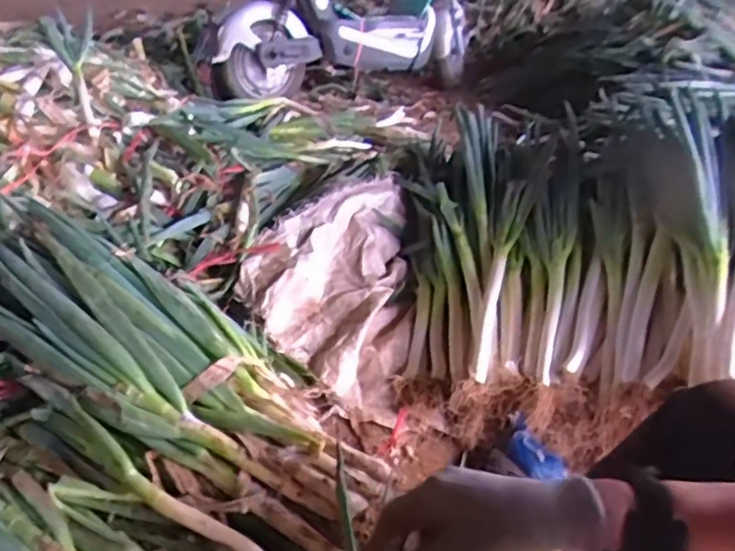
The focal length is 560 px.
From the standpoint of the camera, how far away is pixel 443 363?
111.1 centimetres

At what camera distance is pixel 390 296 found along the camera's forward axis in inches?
49.50

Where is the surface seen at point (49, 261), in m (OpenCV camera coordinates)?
(-0.575, -0.025, 0.994)

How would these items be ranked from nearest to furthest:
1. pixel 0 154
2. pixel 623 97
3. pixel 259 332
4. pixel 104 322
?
pixel 104 322
pixel 259 332
pixel 0 154
pixel 623 97

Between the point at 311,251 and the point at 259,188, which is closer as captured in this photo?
the point at 311,251

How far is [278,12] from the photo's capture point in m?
2.096

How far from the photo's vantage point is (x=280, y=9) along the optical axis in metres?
2.096

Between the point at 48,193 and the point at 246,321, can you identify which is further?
the point at 48,193

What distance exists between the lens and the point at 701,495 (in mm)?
363

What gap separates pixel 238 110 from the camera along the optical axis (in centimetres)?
200.6

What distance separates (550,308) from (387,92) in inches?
71.96

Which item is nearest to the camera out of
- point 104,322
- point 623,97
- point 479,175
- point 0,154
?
point 104,322

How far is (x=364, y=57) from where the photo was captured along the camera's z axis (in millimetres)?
2400

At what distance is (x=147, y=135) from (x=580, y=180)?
111.1 cm

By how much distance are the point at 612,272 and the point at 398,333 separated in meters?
0.467

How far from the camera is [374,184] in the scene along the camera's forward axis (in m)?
1.448

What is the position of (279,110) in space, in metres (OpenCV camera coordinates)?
(-0.322, -0.601, 2.065)

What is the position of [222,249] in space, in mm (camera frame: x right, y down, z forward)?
(-331, -59, 1270)

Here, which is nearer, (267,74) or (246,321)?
(246,321)

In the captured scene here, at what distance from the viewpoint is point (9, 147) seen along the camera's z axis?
126.0 centimetres

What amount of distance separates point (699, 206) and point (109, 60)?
169.4 cm

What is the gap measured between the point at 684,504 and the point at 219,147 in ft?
4.630

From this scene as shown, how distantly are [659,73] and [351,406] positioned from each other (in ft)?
5.369
